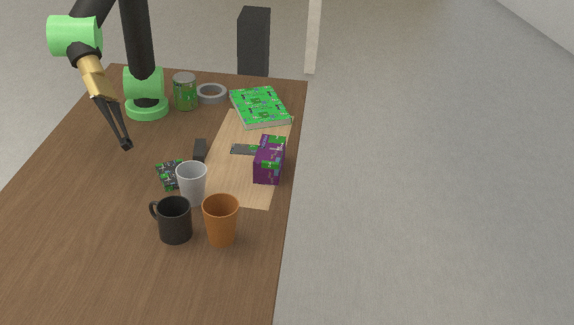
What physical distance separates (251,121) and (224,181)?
0.279 meters

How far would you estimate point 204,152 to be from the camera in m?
1.475

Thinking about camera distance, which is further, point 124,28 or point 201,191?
point 124,28

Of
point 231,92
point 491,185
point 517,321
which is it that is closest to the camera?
point 231,92

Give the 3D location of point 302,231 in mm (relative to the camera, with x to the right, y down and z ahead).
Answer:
(70, 321, 2409)

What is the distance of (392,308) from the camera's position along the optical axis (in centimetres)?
208.4

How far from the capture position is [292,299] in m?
2.094

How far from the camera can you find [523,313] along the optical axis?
2.095 m

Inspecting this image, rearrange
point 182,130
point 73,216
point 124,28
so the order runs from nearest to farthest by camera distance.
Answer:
point 73,216
point 124,28
point 182,130

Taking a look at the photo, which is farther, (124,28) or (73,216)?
(124,28)

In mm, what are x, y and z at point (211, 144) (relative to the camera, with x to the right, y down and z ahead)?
(-223, -53, 1541)

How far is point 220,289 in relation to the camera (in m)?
1.110

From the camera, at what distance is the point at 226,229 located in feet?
3.824

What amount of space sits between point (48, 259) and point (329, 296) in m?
1.236

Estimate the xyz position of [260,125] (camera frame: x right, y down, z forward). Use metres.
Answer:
(-0.083, -0.114, 1.616)

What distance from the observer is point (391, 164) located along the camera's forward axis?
2.873 metres

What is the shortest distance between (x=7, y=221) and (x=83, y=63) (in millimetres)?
421

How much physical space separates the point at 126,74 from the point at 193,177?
0.450 metres

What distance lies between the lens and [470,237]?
243.6cm

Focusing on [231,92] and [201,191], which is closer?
[201,191]

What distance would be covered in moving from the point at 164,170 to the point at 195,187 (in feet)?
0.555

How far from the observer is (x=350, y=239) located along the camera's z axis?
7.827 ft

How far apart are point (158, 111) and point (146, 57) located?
0.572 ft
